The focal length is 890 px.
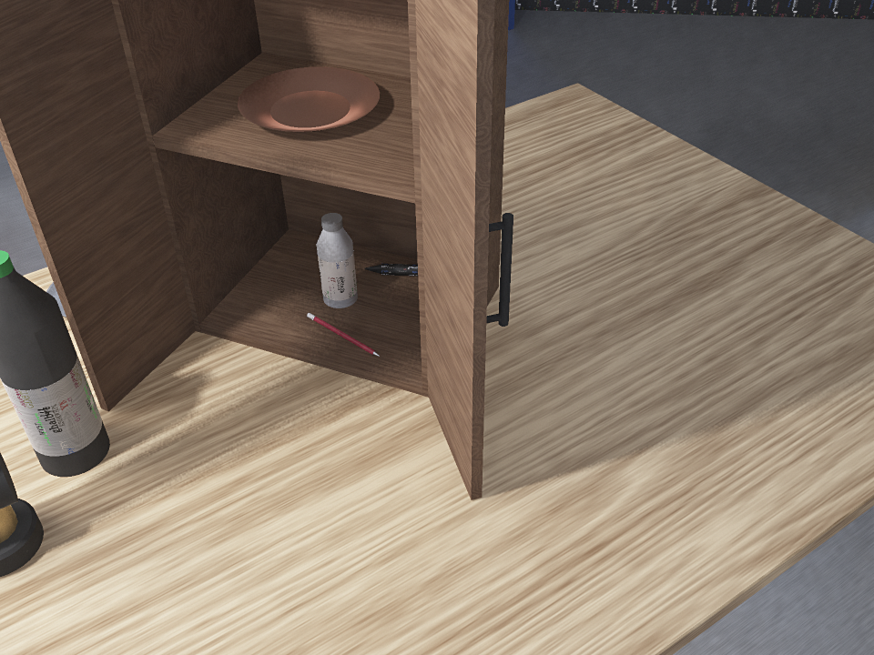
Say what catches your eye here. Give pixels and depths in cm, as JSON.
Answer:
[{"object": "bottle", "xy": [336, 263], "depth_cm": 129.8}, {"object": "plate", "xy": [309, 99], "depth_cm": 118.5}]

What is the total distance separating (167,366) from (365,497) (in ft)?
1.26

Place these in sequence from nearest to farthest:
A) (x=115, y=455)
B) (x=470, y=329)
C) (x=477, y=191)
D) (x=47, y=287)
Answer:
(x=477, y=191) < (x=470, y=329) < (x=115, y=455) < (x=47, y=287)

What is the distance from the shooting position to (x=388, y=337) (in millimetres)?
1301

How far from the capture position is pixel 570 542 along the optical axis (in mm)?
1045

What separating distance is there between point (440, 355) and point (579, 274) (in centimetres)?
42.5

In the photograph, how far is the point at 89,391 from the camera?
43.62 inches

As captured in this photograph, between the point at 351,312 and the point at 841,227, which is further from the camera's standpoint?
the point at 841,227

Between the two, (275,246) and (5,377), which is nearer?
(5,377)

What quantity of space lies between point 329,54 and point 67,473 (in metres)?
0.67

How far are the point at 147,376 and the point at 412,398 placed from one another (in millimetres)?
381

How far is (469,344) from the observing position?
93.9 cm

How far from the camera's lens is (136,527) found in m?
1.07

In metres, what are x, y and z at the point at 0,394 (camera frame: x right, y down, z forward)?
(-0.610, 0.094, 1.248)

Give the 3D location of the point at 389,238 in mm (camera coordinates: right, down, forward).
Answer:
(-77, -143, 1440)

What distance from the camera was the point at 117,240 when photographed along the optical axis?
113.6cm

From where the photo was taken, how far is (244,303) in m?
1.37

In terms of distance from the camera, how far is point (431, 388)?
3.920 feet
